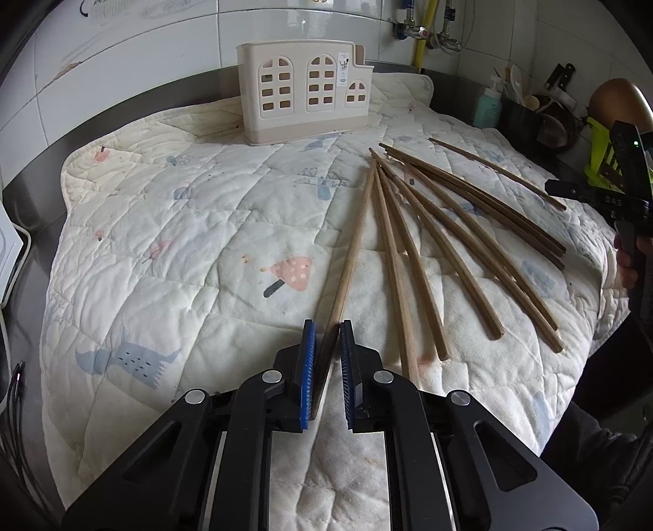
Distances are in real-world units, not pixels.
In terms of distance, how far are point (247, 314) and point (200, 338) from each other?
0.030 metres

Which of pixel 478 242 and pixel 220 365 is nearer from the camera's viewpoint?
pixel 220 365

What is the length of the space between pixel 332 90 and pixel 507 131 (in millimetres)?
475

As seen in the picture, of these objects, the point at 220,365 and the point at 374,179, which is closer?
the point at 220,365

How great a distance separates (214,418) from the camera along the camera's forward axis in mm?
62

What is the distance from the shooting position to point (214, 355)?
0.376 feet

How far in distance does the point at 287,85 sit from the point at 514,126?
0.539 m

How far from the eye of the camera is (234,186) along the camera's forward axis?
0.223 metres

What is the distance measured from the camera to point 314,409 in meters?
0.100

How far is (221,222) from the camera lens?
0.606 ft

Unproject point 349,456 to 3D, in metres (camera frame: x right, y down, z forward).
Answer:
(0.009, 0.083, 0.085)

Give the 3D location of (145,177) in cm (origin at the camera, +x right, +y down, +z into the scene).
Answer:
(-24.1, -11.4, 25.0)

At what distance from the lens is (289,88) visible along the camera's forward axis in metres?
0.256

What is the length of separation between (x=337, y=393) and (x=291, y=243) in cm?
10.3

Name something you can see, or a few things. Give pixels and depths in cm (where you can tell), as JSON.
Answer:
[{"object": "green basket", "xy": [608, 151]}, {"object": "quilted mat", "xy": [163, 229], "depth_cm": 18.1}, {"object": "cream utensil holder", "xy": [304, 98], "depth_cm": 27.5}]

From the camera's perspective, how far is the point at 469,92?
0.520 metres

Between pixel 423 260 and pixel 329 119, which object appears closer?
pixel 423 260

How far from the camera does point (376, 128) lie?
0.355 m
